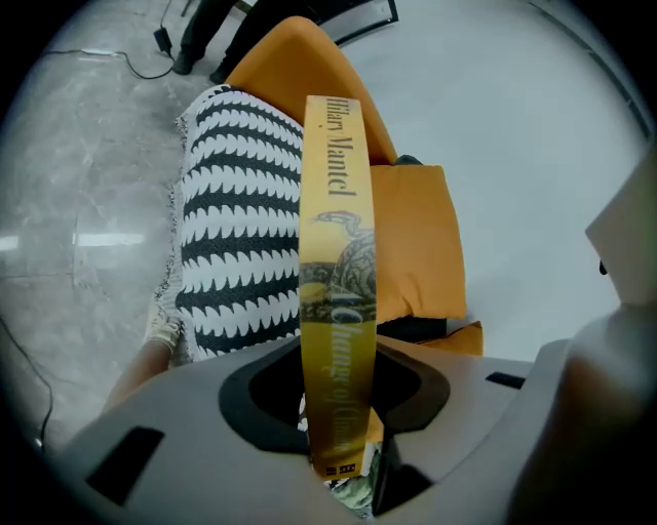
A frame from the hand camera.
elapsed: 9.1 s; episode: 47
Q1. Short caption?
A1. Yellow Hilary Mantel book above an orange chair

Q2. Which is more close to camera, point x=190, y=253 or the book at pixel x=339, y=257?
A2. I'd say the book at pixel x=339, y=257.

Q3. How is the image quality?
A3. Fisheye view, slightly soft, dark corners

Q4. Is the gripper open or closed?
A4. Closed around an object

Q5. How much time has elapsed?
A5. 9.1 s

